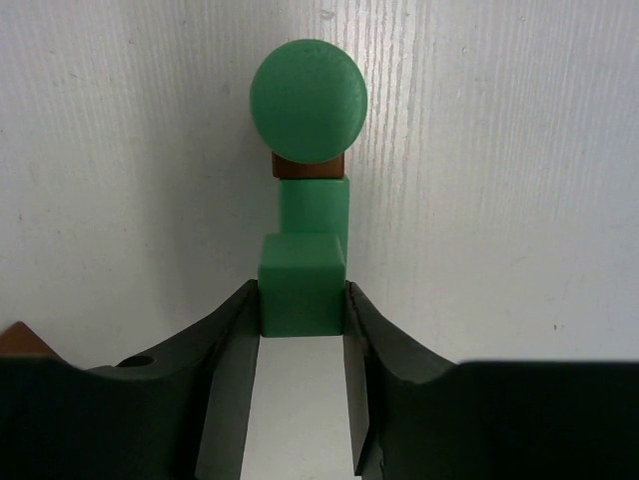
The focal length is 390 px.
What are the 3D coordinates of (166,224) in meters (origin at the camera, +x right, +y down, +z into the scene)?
(-0.077, -0.011, 0.197)

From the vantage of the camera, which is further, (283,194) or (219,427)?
(283,194)

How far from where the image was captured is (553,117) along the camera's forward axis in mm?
185

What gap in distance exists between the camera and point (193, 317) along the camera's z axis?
0.708 feet

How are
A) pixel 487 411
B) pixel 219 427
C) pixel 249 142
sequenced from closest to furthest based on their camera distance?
pixel 487 411 → pixel 219 427 → pixel 249 142

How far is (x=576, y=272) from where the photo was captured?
0.215 metres

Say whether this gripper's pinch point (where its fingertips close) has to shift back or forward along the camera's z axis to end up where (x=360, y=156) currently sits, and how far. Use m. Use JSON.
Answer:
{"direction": "forward", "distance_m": 0.039}

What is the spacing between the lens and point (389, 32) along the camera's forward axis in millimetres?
169

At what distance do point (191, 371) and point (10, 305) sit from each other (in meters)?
0.204

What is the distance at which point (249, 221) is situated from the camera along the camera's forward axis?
0.648 feet

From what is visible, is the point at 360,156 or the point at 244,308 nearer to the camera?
the point at 244,308

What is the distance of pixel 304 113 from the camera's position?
95mm

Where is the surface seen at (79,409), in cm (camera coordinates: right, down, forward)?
(-2.5, 1.7, 4.1)

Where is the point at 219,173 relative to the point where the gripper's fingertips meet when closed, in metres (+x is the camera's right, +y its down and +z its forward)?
(-0.042, -0.051, 0.039)

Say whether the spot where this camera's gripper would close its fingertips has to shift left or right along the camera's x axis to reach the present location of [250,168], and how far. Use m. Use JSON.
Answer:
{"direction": "left", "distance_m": 0.027}

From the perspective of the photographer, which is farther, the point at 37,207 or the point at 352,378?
the point at 37,207

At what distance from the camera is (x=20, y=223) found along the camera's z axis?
19.3cm

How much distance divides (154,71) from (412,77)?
116 mm

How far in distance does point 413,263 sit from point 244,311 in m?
0.122

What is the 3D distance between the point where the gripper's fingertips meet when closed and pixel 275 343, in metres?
0.086

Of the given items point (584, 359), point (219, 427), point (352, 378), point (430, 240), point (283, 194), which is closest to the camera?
point (219, 427)

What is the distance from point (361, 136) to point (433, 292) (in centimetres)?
9.4

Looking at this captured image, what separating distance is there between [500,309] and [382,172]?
0.106m

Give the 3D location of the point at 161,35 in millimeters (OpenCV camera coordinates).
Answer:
(-68, -91, 167)

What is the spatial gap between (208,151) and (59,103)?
2.70 inches

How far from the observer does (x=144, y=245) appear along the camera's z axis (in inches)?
7.88

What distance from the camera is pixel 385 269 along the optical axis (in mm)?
210
